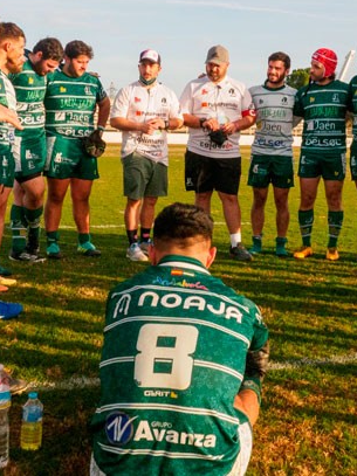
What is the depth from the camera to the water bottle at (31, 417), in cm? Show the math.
Edges: (33, 391), (30, 450)
Real size across the line of sight ≈ 29.6 cm
Size in pixels = √((33 − 30)² + (450 − 391)²) = 59 px
Focal length ≈ 660 px
Distance from the camera = focal length × real size ÷ size in pixels = 660 × 29.6 ÷ 59 = 331.1 cm
